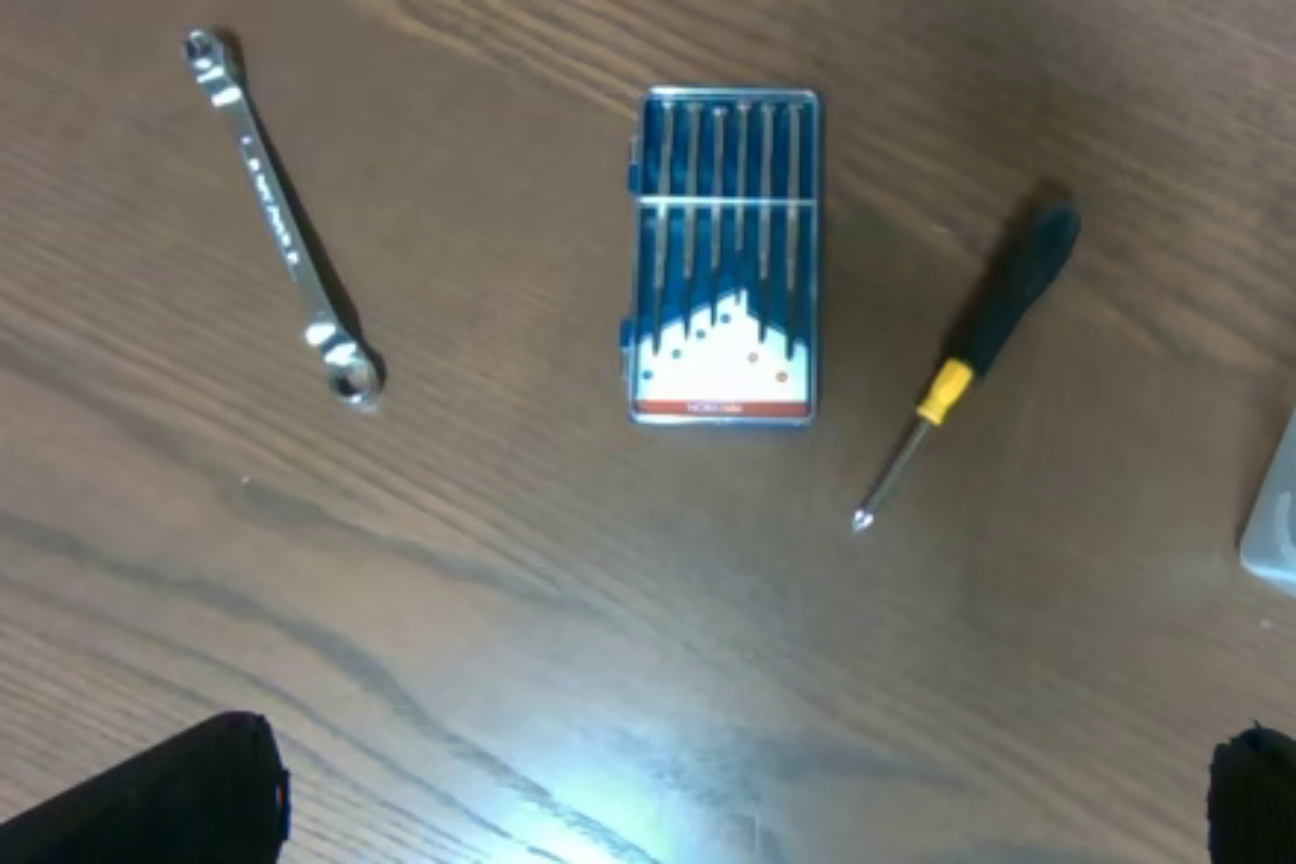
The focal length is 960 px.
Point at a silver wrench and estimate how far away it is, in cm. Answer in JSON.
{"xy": [354, 377], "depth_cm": 36.8}
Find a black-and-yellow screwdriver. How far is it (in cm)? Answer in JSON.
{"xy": [1021, 277], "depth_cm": 37.3}
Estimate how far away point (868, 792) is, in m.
0.351
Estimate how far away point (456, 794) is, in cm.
35.1
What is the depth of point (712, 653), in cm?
35.8
